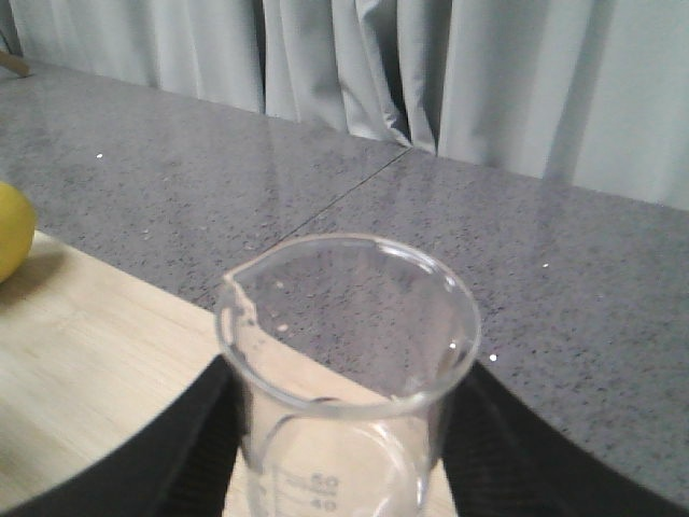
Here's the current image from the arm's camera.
How far from the camera would you say the point at (377, 339) is?
From the lens, the point at (377, 339) is about 13.7 centimetres away.

Taking the point at (200, 294) as the closer one, how much farther is the point at (109, 17)?
The depth gap between the point at (200, 294) and the farther point at (109, 17) is 37.1 centimetres.

What's the depth of the point at (419, 211) in this frame?
As far as I can tell, the point at (419, 211) is 43.3 centimetres from the camera.

How far off is the point at (557, 249) from whoever took this picture?
The z-distance from the camera to the point at (557, 249) is 38.7 centimetres.

What depth does the camera see the point at (271, 334) at?
The point at (271, 334) is at a depth of 12.1 centimetres.

What distance is the point at (660, 385) from the camera at?
The z-distance from the camera to the point at (660, 385) is 27.3 centimetres.

